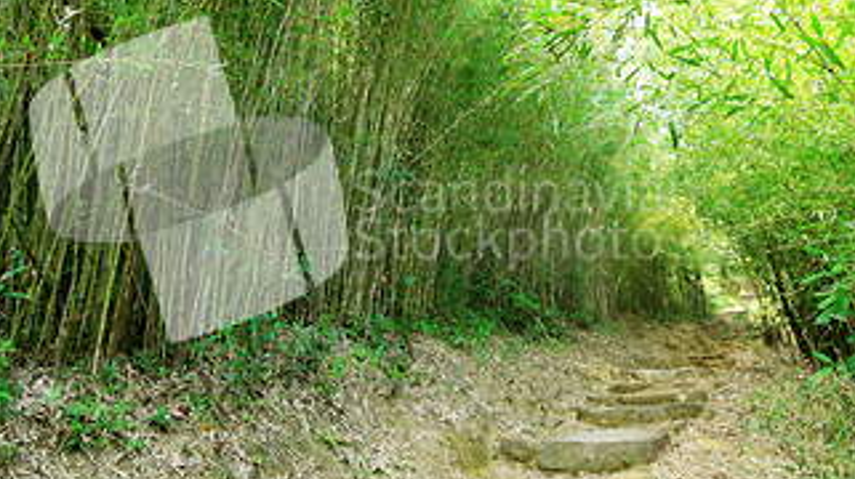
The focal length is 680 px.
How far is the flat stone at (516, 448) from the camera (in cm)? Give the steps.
Edge pixels: (498, 448), (538, 448)
Actual size ≈ 20.2 cm
Size in the image = 538 - 498 = 40 px
Depth = focal length × actual size / size in the image = 680 × 20.2 / 40 = 343.4 cm
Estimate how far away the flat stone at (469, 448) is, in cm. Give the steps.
Edge pixels: (449, 451), (490, 451)
Actual size ≈ 20.4 cm
Size in the image = 490 - 449 = 41 px
Depth = focal length × actual size / size in the image = 680 × 20.4 / 41 = 338.3 cm
